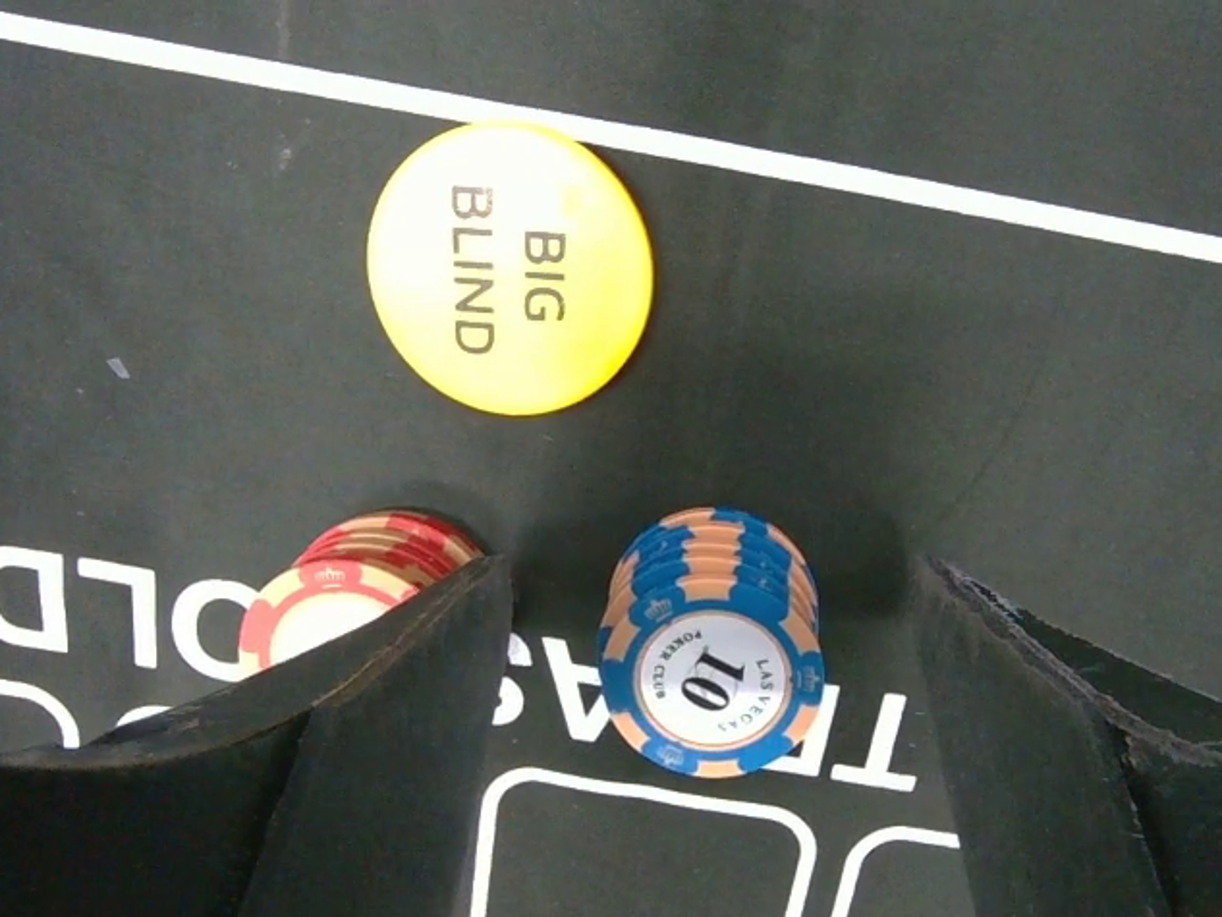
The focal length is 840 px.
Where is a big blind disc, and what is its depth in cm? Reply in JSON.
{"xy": [508, 267], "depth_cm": 14.1}
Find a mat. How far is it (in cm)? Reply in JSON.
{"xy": [1080, 387], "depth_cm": 14.9}
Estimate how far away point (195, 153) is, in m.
0.14
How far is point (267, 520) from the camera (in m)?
0.16
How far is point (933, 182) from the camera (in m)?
0.14
